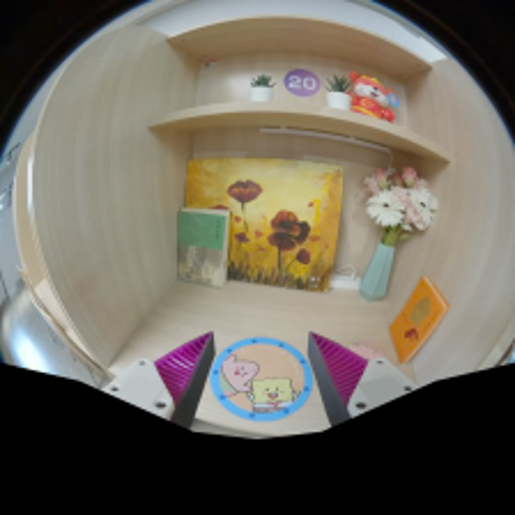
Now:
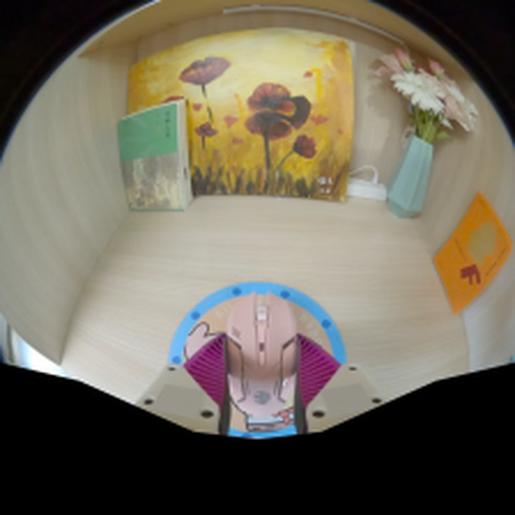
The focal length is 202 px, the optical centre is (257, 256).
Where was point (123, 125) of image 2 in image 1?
[182, 215]
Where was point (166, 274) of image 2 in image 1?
[210, 327]
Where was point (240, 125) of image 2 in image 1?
[264, 238]
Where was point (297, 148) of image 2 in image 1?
[299, 257]
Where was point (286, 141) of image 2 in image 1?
[292, 252]
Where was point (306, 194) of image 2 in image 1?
[302, 287]
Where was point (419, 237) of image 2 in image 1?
[381, 314]
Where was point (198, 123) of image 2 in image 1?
[237, 231]
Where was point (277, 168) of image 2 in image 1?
[284, 270]
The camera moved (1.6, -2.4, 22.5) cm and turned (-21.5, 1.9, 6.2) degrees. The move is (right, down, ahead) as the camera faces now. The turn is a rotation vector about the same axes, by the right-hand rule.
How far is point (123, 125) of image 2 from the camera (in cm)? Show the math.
In image 1: (182, 215)
Lens distortion: too large to triangulate
Estimated depth ≈ 29.0 cm
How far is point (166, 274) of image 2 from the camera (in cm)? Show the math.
In image 1: (210, 327)
Lens distortion: too large to triangulate
Estimated depth ≈ 29.9 cm
